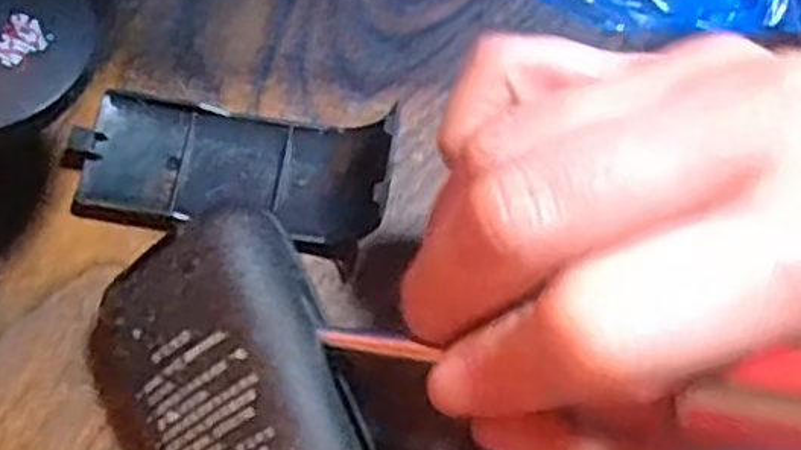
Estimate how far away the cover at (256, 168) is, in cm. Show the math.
Opposite edges: (61, 162), (388, 190)
Physical size: about 7.4 cm
Size in pixels = sqrt((388 - 61)^2 + (190 - 162)^2) = 328 px
Focal length: about 950 px
Depth = focal length * physical size / size in pixels = 950 * 7.4 / 328 = 21.4 cm
